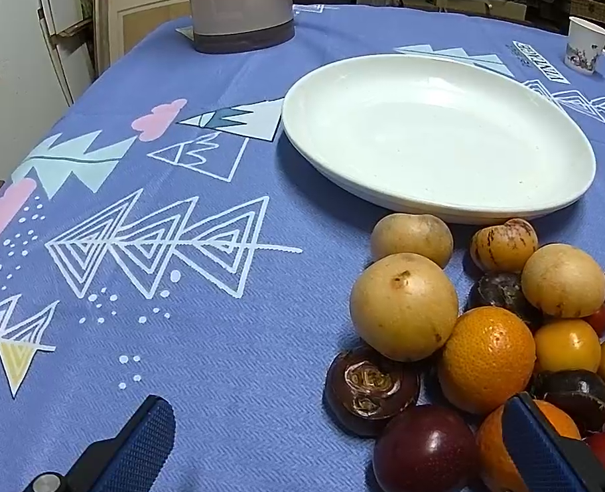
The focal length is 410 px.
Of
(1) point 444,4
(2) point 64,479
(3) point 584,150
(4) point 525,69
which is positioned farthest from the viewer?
(1) point 444,4

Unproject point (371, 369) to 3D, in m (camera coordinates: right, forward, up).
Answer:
(0.029, 0.169, -0.053)

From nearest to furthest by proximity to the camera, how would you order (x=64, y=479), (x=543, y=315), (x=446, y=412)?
(x=64, y=479) → (x=446, y=412) → (x=543, y=315)

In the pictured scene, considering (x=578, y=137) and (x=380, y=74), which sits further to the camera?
(x=380, y=74)

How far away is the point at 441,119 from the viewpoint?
351 millimetres

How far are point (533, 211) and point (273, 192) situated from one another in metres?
0.17

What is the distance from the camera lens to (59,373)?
0.20 meters

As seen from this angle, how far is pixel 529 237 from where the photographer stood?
20.1 centimetres

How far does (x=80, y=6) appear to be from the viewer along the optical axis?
50.48 inches

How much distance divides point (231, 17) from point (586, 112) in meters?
0.48

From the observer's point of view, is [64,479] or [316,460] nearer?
[64,479]

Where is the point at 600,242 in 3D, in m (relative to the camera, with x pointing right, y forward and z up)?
(0.217, 0.242, 0.007)

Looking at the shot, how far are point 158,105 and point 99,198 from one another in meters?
0.17

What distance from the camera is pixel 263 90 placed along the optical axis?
0.42 metres

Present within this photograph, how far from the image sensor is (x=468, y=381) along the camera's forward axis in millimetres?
147

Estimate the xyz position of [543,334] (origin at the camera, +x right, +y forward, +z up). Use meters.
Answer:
(0.113, 0.164, -0.040)

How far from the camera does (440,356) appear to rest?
0.526ft

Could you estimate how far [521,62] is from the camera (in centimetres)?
50.1

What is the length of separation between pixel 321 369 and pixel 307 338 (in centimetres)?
1.9

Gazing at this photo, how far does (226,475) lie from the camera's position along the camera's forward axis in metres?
0.15

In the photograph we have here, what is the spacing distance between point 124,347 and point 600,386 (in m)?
0.24

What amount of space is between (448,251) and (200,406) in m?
0.15

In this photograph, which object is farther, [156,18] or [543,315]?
[156,18]
